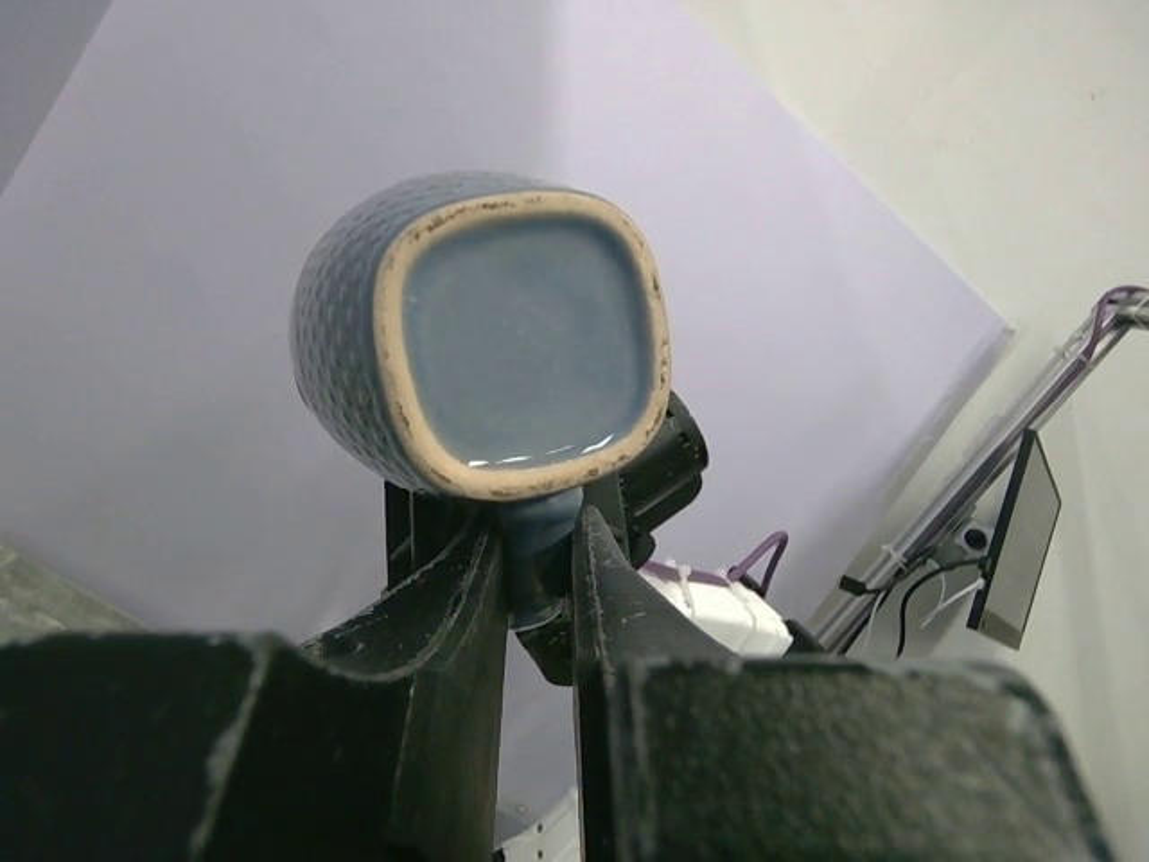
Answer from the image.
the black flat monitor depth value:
73.6 centimeters
